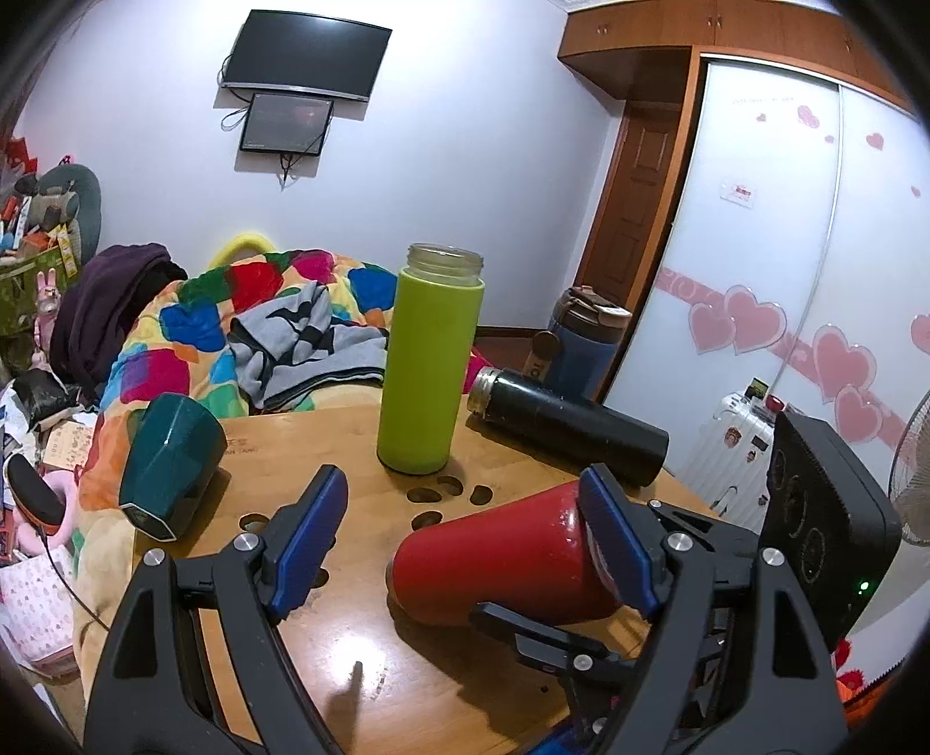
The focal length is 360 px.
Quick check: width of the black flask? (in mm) 60 millimeters.
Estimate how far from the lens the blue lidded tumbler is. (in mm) 352 millimeters.
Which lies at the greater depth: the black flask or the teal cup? The black flask.
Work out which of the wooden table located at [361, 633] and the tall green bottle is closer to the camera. The wooden table.
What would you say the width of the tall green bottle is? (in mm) 59 millimeters.
